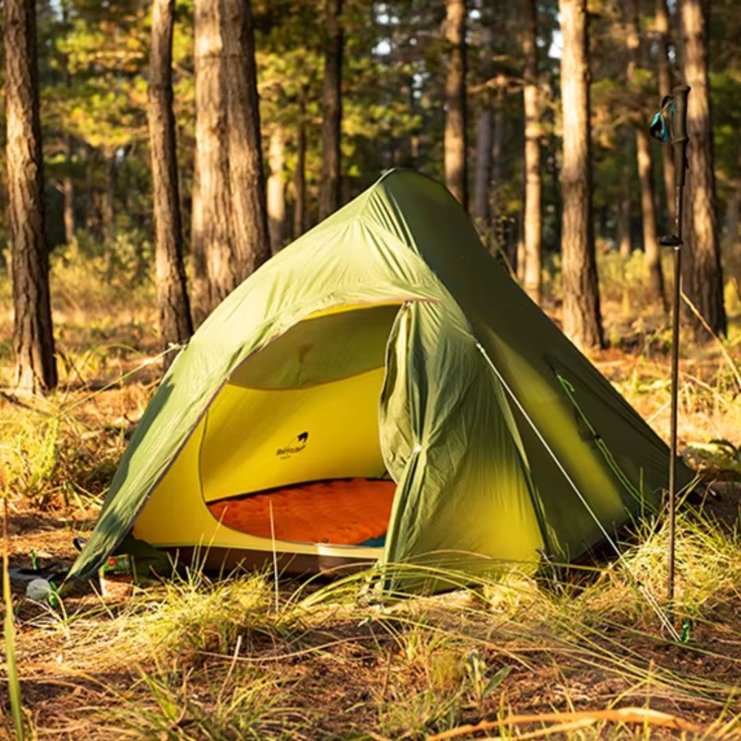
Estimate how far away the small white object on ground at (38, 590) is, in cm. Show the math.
Endpoints: (25, 590), (52, 590)
True size ≈ 11.5 cm
Size in pixels = 52 − 25 = 27 px
Focal length ≈ 1160 px
Depth = focal length × true size ÷ size in pixels = 1160 × 11.5 ÷ 27 = 494.1 cm
